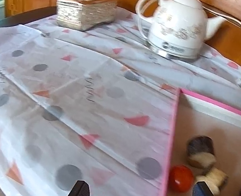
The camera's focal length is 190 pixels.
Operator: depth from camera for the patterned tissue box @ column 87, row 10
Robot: Looks like 49.2 cm.
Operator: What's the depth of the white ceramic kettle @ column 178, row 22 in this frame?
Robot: 40.6 cm or so.
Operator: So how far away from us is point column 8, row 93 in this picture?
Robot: About 27.0 cm.
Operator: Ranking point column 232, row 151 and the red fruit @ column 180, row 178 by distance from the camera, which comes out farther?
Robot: Point column 232, row 151 is more distant.
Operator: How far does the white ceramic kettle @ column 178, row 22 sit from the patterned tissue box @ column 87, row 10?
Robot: The distance is about 25.3 cm.
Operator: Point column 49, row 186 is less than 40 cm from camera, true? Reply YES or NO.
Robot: YES.
